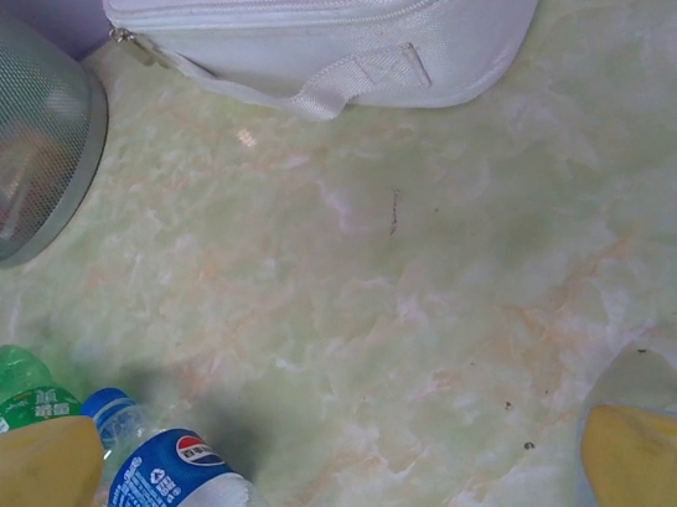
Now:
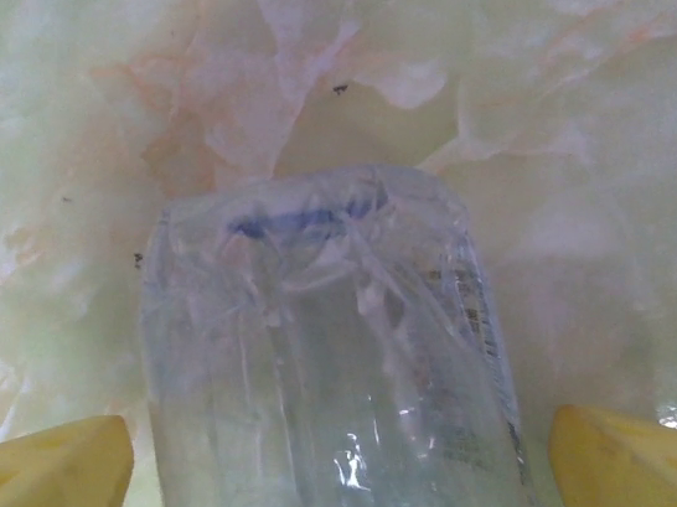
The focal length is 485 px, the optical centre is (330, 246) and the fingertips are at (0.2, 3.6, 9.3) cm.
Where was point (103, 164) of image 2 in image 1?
[498, 352]
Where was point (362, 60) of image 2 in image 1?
[657, 340]
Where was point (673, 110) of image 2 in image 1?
out of view
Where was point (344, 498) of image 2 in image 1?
out of view
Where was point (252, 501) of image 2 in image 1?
out of view
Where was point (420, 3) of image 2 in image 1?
out of view
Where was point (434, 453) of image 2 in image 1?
out of view
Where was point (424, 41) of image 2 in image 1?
out of view
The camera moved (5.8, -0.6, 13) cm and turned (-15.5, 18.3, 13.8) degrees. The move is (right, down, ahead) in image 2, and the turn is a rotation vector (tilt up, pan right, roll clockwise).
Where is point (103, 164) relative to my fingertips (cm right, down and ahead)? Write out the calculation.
Same point in image 1: (498, 352)
Lens distortion: small
Corrected for the turn = (498, 352) rotated by (15.5, -18.3, -13.8) degrees = (340, 195)
Disparity in x = 340 - 103 = 237 px
Pixels from centre = 340 - 330 = 10 px
Depth = (focal length * move right - pixels from centre * move ahead) / disparity = (485 * 5.8 - 10 * 13) / 237 = (2813 - 130) / 237 = 2683 / 237 = 11.3 cm
Right of the camera = (x - centre x) * depth / focal length = (103 - 330) * 11.3 / 485 = -5.3 cm
Down from the camera = (y - centre y) * depth / focal length = (164 - 246) * 11.3 / 485 = -1.9 cm
From the fingertips = (right, down, depth) - fingertips = (-5.3, -1.9, 11.3) - (0.2, 3.6, 9.3) = (-5.5, -5.5, 2.0) cm
Would the fingertips close on that exact spot? no
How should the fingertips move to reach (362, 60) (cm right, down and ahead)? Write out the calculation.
Same point in image 1: (657, 340)
Lens distortion: small
Corrected for the turn = (657, 340) rotated by (15.5, -18.3, -13.8) degrees = (464, 151)
Disparity in x = 464 - 362 = 102 px
Pixels from centre = 464 - 330 = 134 px
Depth = (focal length * move right - pixels from centre * move ahead) / disparity = (485 * 5.8 - 134 * 13) / 102 = (2813 - 1742) / 102 = 1071 / 102 = 10.5 cm
Right of the camera = (x - centre x) * depth / focal length = (362 - 330) * 10.5 / 485 = 0.7 cm
Down from the camera = (y - centre y) * depth / focal length = (60 - 246) * 10.5 / 485 = -4.0 cm
From the fingertips = (right, down, depth) - fingertips = (0.7, -4.0, 10.5) - (0.2, 3.6, 9.3) = (0.5, -7.6, 1.2) cm
Would the fingertips close on that exact spot? no
